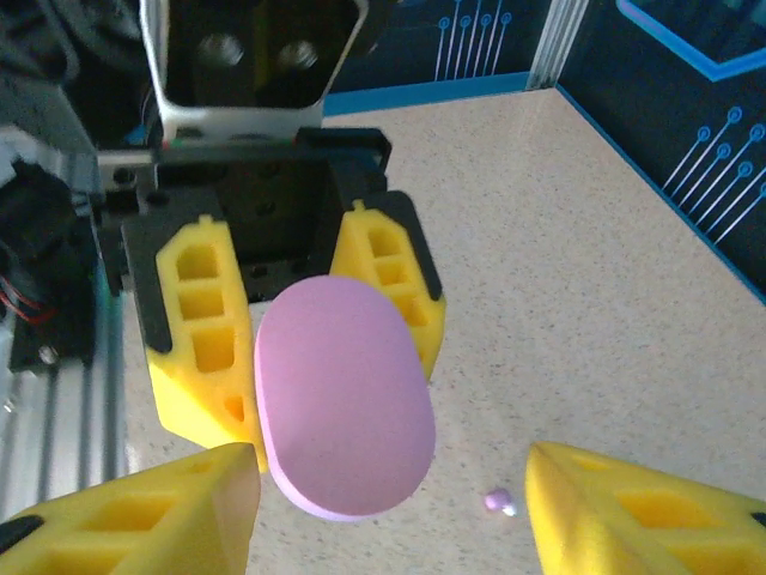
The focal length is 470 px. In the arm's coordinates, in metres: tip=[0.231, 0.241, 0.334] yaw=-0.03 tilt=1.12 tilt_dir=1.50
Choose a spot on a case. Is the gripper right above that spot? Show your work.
Case: at (344, 401)
Where the gripper would land: (387, 482)
Gap right in the picture ≈ -0.011 m
Gap up in the picture ≈ 0.017 m
Picture right, in the arm's axes = (cos(yaw), sin(yaw)) = (cos(-0.03), sin(-0.03)) = (1.000, -0.030)
Picture up, in the arm's axes = (-sin(yaw), cos(yaw)) = (0.030, 1.000)
Move = gap right · picture right + gap up · picture up = -0.011 · (1.000, -0.030) + 0.017 · (0.030, 1.000) = (-0.010, 0.017) m
Target = tip + move = (0.231, 0.241) + (-0.010, 0.017) = (0.221, 0.258) m
Length of the move = √((-0.010)² + 0.017²) = 0.01972 m
Lined up (within 0.02 m)? 0.01972 < 0.02, so yes
